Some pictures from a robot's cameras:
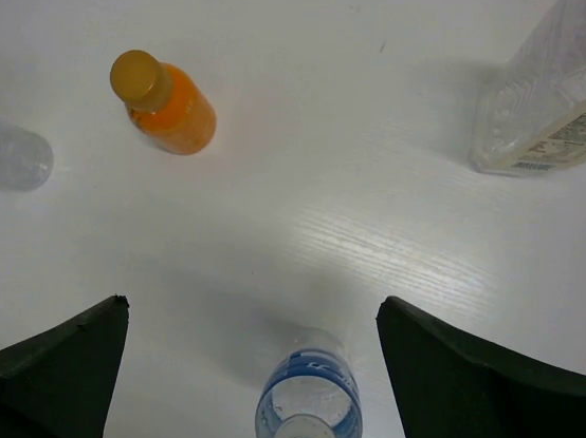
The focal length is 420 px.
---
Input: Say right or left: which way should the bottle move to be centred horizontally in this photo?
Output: Right.
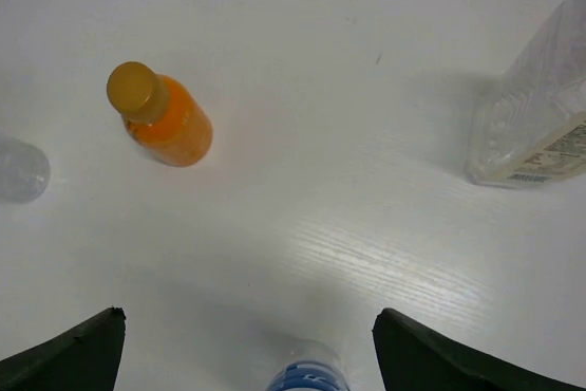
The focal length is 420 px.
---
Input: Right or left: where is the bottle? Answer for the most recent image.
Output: Left.
